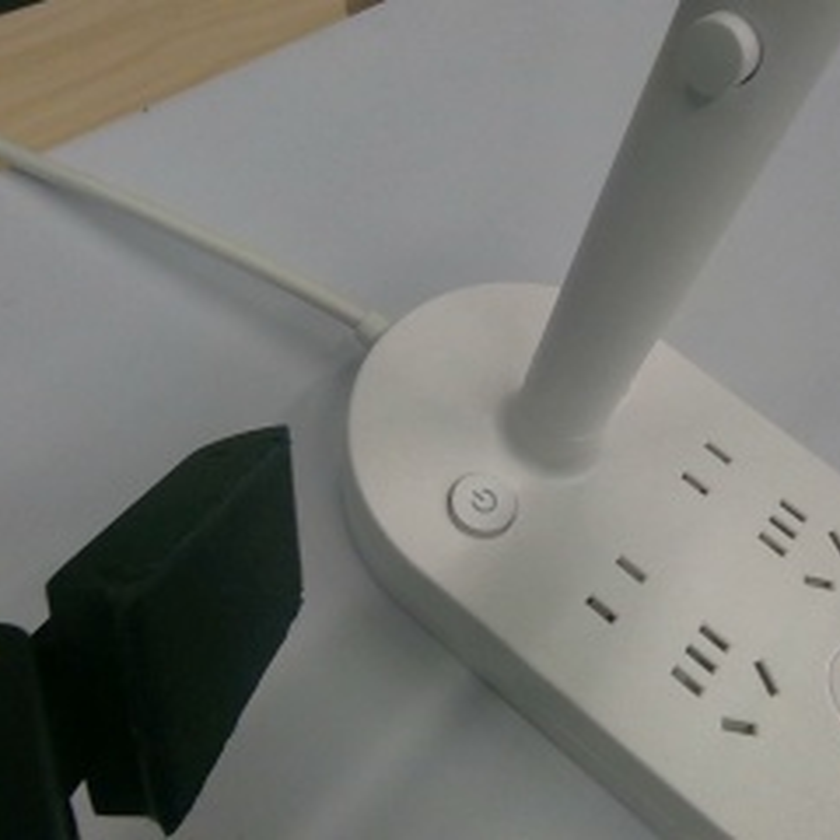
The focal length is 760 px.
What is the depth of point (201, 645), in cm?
7.3
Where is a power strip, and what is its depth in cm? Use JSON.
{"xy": [642, 586], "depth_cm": 17.7}
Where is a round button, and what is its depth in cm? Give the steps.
Pixel: (481, 498)
Endpoints: (449, 504), (516, 504)
Size in pixels = 516 - 449 = 67 px
Real size ≈ 1.6 cm
Depth = focal length · real size / size in pixels = 760 · 1.6 / 67 = 18.1 cm
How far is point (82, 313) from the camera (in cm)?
21.6
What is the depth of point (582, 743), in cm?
17.1
